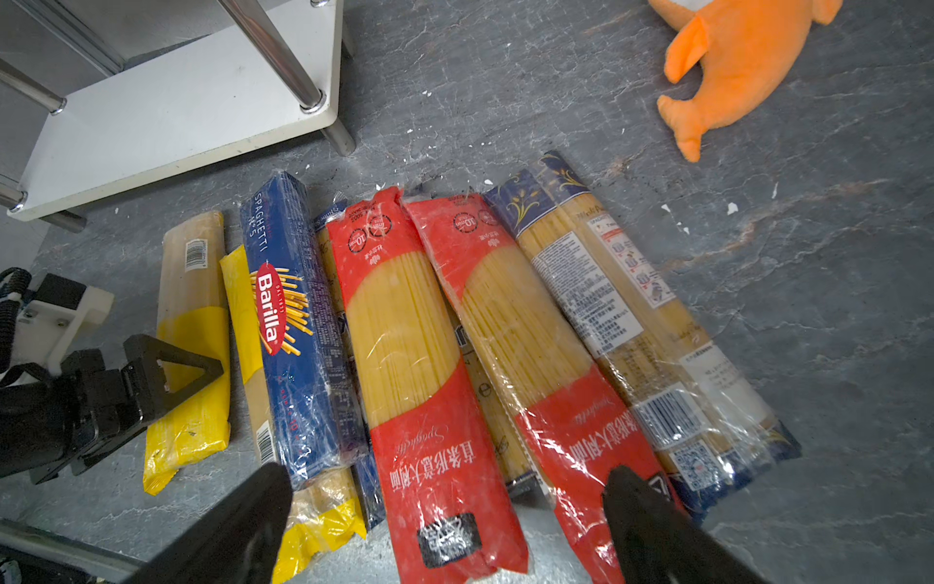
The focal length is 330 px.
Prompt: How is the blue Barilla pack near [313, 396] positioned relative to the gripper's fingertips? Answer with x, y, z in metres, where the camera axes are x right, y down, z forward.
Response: [-0.097, 0.022, 0.146]

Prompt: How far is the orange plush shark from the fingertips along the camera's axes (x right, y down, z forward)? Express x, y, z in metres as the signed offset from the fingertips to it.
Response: [0.235, -0.236, 0.162]

